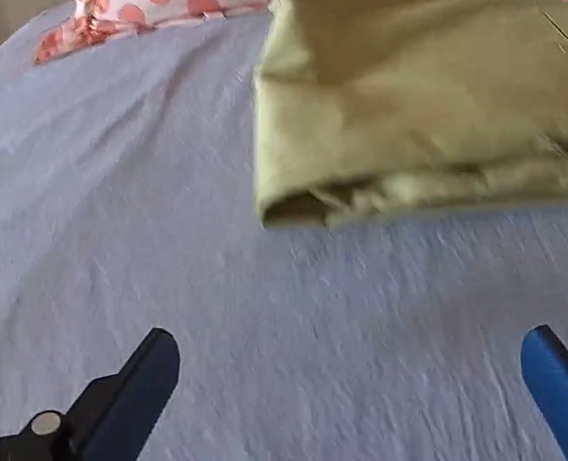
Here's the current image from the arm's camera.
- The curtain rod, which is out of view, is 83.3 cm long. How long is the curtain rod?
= 83.3 cm
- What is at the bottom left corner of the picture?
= A dark gripper finger
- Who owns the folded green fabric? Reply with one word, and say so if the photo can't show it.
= Unknown
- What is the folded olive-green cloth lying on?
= A greyish-purple sheet
- 20 cm: is the lilac bed sheet at pixel (284, 319) farther than that from the camera? Answer yes or no.
= No.
